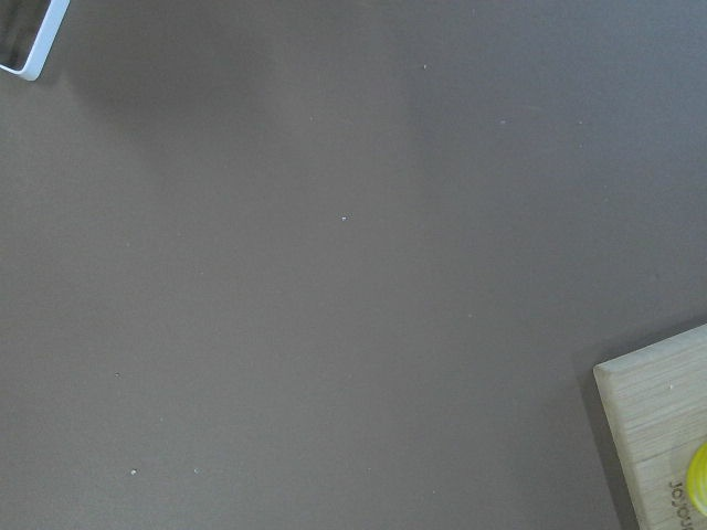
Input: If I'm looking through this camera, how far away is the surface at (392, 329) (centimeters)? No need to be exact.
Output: It's roughly 33 cm from the lens.
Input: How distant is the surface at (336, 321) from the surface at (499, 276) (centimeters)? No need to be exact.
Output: approx 11 cm
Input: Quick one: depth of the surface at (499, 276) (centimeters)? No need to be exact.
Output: 33 cm or so.
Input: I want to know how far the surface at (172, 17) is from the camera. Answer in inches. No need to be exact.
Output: Roughly 12 in.
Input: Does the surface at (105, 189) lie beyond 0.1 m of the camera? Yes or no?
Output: yes
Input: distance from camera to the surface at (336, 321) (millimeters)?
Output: About 324 mm from the camera.
